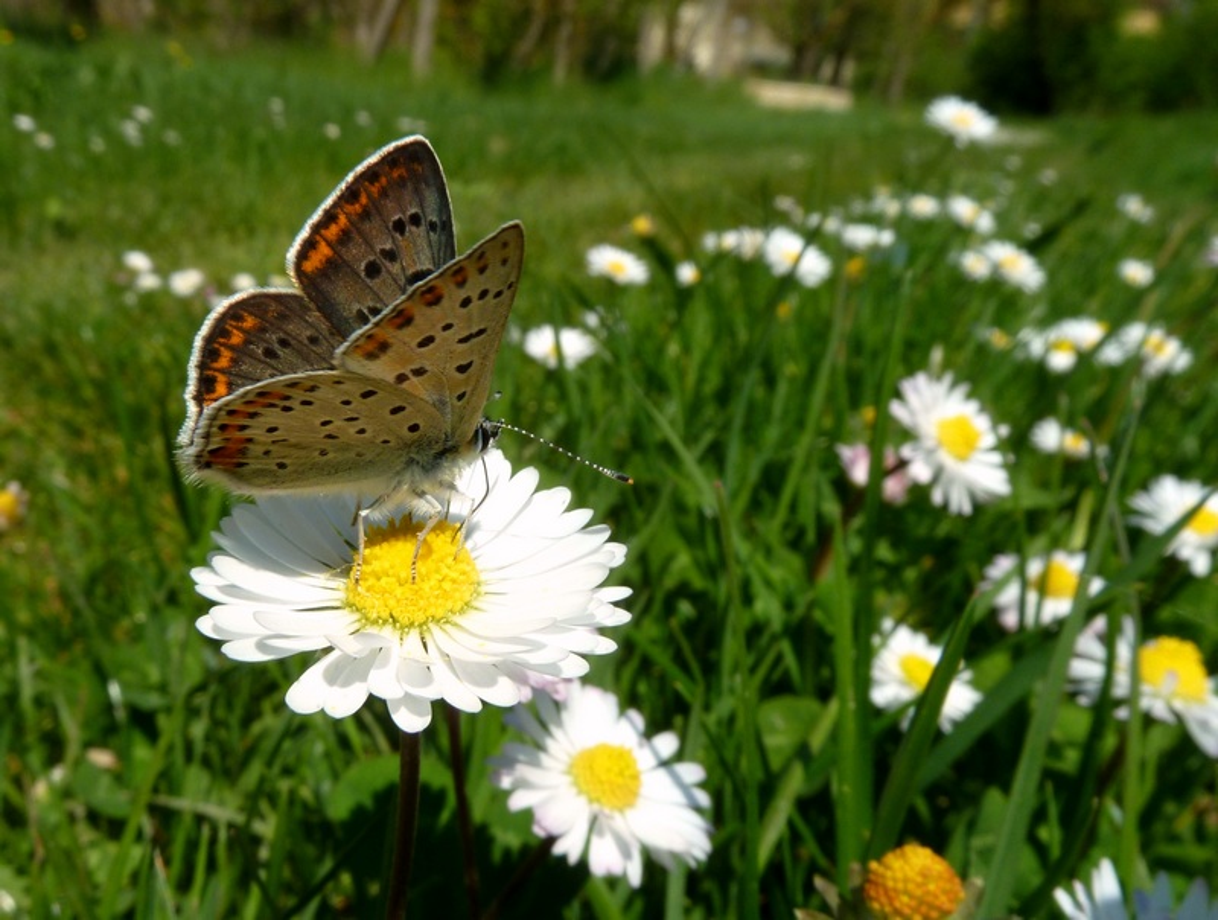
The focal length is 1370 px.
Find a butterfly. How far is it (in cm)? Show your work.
Position in the image: (358, 349)
Endpoints: (248, 492), (449, 203)
Apparent size = √((449 − 248)² + (492 − 203)²) = 352 px
Actual size ≈ 2.1 cm
Depth = focal length × actual size / apparent size = 1370 × 2.1 / 352 = 8.2 cm
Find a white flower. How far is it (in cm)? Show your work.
Position in the image: (420, 616)
Endpoints: (207, 597), (624, 588)
Apparent size = √((624 − 207)² + (597 − 588)²) = 417 px
Actual size ≈ 2.3 cm
Depth = focal length × actual size / apparent size = 1370 × 2.3 / 417 = 7.6 cm
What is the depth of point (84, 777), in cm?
9.1
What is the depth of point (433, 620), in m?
0.076
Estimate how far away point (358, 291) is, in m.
0.082
